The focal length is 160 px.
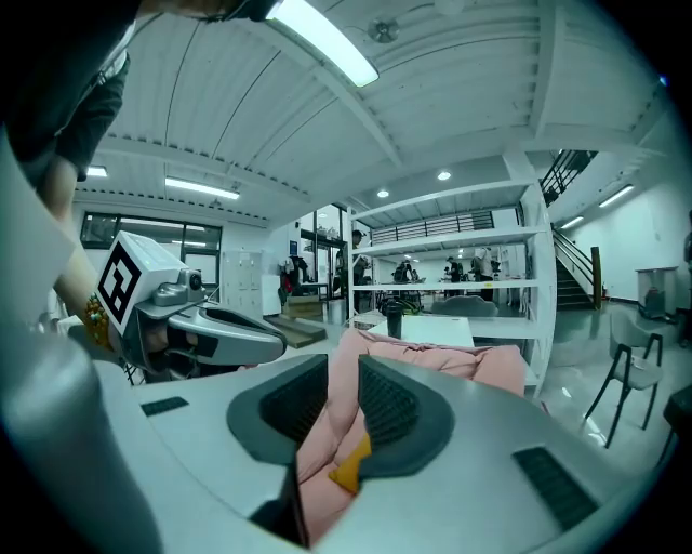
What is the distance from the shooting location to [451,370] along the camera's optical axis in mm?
408

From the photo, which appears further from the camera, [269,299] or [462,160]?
[269,299]

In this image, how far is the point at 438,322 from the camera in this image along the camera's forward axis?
1.06m

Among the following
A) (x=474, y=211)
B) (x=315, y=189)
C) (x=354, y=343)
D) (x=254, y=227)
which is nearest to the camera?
(x=354, y=343)

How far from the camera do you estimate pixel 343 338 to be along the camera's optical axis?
67.4 centimetres

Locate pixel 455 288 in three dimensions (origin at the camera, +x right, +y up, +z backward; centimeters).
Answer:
(96.4, -12.6, -126.6)

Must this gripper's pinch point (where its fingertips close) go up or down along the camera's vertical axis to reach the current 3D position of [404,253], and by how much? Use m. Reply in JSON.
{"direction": "up", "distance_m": 0.321}

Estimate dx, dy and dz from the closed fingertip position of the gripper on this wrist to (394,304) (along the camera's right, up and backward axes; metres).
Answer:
(0.255, -0.103, -0.696)

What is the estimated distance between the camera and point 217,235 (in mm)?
3618

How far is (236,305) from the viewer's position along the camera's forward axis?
10.975 feet

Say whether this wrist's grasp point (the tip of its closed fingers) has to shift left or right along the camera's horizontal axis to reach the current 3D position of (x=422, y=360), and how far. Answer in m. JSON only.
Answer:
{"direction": "right", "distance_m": 0.262}

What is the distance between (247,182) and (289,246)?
9.725 ft

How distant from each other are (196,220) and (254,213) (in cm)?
152.3

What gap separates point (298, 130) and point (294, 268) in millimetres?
3746

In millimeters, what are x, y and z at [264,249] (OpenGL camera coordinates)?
(-2353, 712, -4442)

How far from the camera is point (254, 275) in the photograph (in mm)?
3766

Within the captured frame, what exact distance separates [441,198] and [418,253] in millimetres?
829

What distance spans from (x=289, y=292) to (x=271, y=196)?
2511 mm

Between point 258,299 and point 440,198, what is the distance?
4180 millimetres

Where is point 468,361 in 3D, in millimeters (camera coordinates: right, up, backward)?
(380, -271, -396)

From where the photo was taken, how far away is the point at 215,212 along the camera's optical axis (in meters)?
3.30

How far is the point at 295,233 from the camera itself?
5336mm

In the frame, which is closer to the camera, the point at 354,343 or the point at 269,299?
the point at 354,343

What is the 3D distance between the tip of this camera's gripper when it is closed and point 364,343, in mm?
590

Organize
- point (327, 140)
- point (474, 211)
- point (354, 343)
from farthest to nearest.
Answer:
point (327, 140) → point (474, 211) → point (354, 343)

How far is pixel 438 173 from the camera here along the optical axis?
4.33 m

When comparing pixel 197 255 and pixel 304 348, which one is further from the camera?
pixel 197 255
